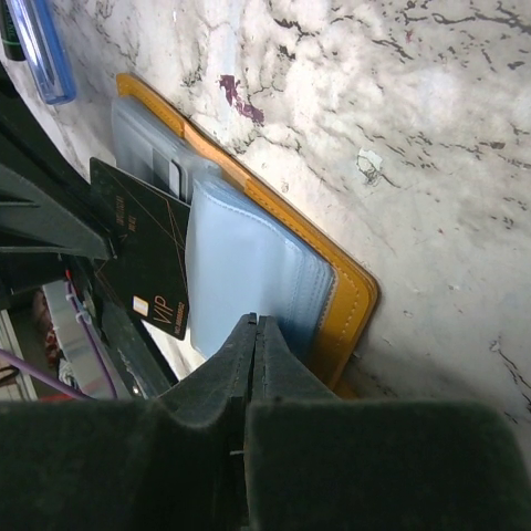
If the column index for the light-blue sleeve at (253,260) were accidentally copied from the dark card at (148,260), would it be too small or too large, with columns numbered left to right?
too small
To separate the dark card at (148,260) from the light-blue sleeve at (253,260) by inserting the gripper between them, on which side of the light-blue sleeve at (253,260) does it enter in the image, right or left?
left
